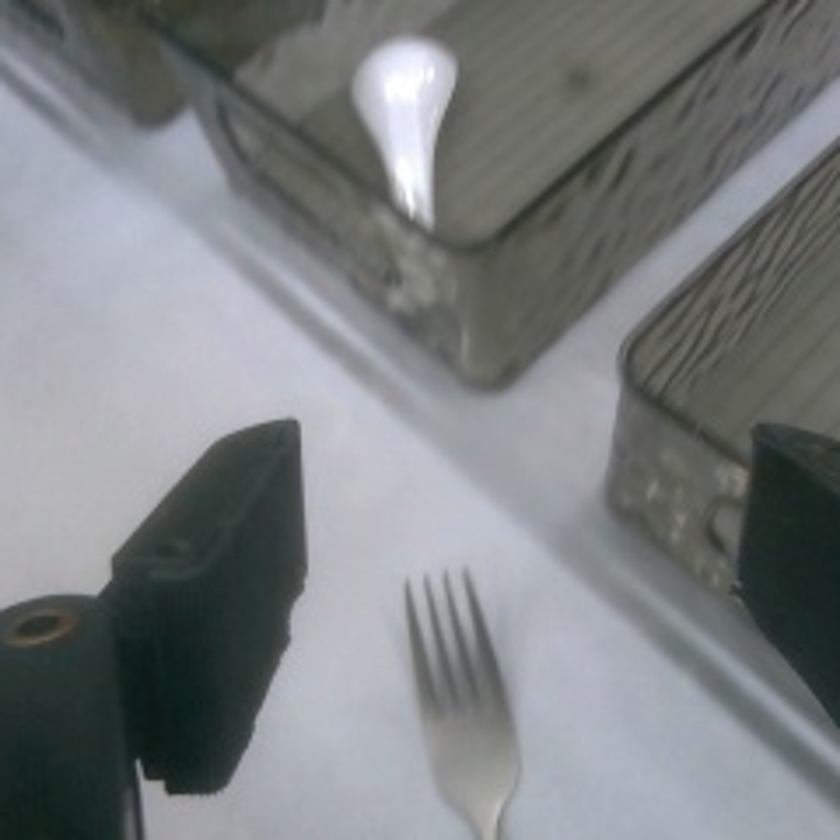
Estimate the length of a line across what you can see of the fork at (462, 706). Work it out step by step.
Real span ≈ 2.4 cm
Edges: (423, 714), (508, 697)
Apparent span = √((508 − 423)² + (714 − 697)²) = 87 px
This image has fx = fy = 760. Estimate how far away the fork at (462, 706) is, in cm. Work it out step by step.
Depth = focal length × real span ÷ apparent span = 760 × 2.4 ÷ 87 = 21.0 cm
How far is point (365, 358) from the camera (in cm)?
26.2
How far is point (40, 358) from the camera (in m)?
0.276
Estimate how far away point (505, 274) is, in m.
0.197
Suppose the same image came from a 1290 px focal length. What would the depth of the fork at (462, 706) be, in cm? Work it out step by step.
Depth = focal length × real span ÷ apparent span = 1290 × 2.4 ÷ 87 = 35.6 cm
